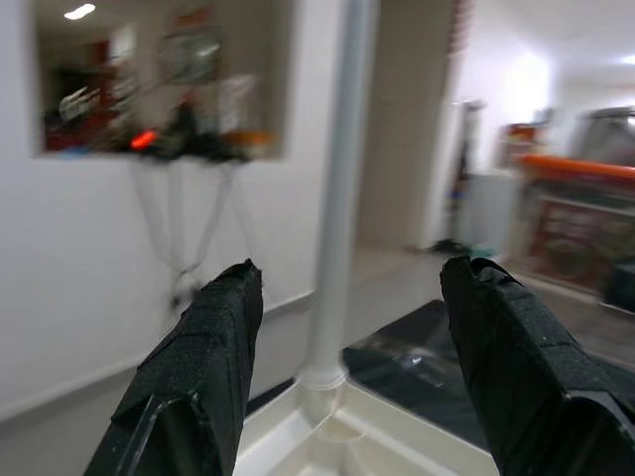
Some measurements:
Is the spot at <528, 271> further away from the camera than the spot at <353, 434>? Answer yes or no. yes
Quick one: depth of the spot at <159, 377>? approximately 6.1 centimetres
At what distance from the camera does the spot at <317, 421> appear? approximately 36.7 centimetres
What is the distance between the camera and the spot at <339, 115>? approximately 36.2 centimetres
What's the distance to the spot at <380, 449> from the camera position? approximately 33.8 centimetres
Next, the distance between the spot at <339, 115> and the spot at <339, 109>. approximately 0.5 centimetres
